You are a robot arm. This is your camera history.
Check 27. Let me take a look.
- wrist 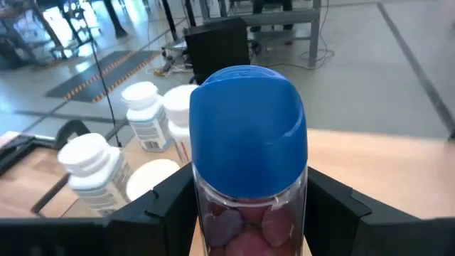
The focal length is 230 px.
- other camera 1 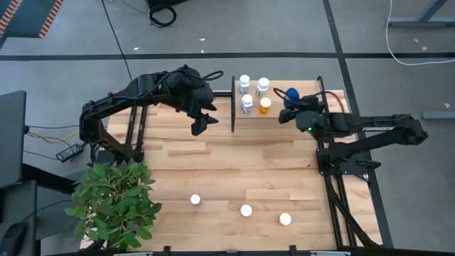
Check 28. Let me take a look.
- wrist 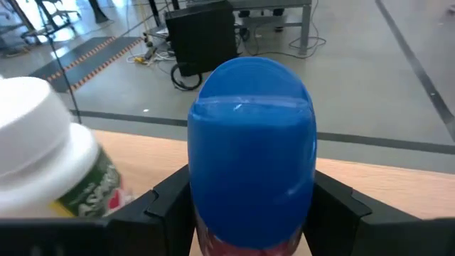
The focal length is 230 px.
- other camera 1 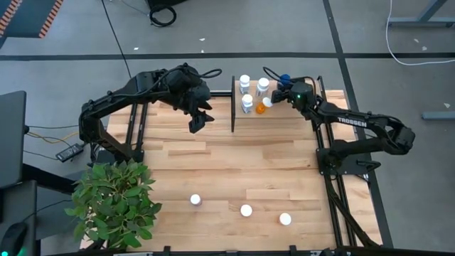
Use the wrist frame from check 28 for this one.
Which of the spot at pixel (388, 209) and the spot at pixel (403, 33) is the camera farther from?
spot at pixel (403, 33)
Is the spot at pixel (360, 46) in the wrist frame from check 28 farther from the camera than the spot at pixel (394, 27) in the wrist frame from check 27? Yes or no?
No.
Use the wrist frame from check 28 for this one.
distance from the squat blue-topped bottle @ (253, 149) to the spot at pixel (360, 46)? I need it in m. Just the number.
2.9
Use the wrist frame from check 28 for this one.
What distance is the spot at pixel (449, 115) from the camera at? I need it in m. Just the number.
1.6
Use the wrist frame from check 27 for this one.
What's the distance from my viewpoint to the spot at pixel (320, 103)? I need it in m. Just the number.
2.0
